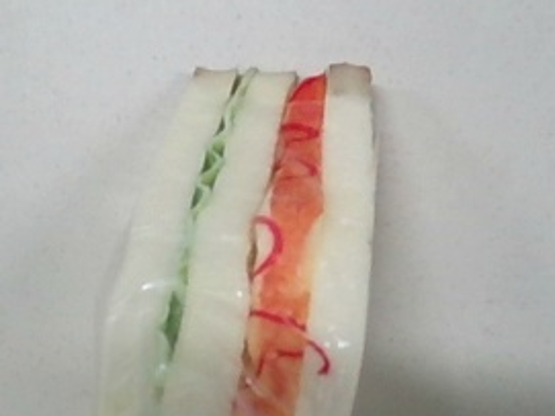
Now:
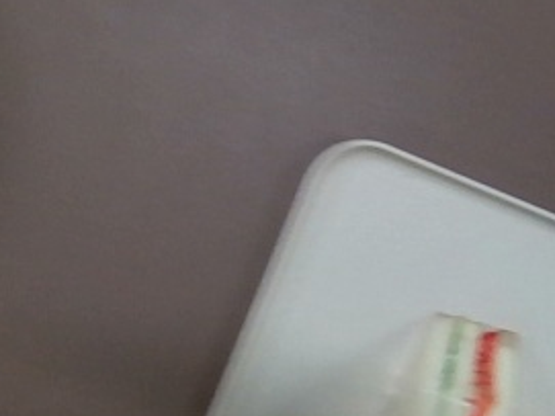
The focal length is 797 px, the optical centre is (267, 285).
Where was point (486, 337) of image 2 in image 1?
[299, 92]
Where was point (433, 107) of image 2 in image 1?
out of view
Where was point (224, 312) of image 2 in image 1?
out of view
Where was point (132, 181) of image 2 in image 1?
out of view
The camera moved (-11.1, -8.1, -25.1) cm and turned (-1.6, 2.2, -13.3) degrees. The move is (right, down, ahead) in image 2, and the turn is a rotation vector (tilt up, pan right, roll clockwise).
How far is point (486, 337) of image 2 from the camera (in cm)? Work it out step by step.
Match in image 1: (299, 92)
Lens distortion: small
Without the rotation = (299, 92) rotated by (1.6, -2.2, 13.3) degrees = (315, 78)
Disparity in y = 78 - 337 = -259 px
Pixels from centre = 78 - 285 = -207 px
Depth = (focal length × move down - pixels from centre × move ahead) / disparity = (797 × (-8.1) - (-207) × (-25.1)) / (-259) = (-6455.7 - 5195.7) / (-259) = -11651.4 / (-259) = 45.0 cm
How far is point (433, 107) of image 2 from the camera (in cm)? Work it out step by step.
Match in image 1: out of view, so can't triangulate
Depth by eye ≈ 44.7 cm
